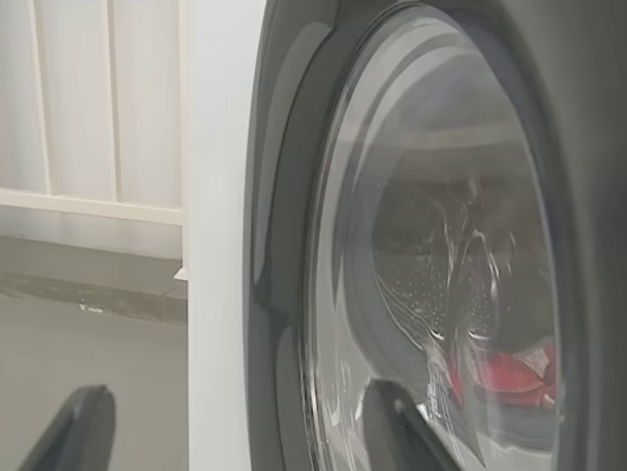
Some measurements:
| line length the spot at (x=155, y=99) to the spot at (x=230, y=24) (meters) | 0.86 |
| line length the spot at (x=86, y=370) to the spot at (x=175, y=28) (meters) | 0.68 |
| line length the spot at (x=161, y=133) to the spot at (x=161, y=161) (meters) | 0.06 |
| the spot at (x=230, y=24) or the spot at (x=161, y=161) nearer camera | spot at (x=230, y=24) |
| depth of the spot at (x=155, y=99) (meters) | 1.31 |
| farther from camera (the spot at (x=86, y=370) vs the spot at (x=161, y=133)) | spot at (x=161, y=133) |
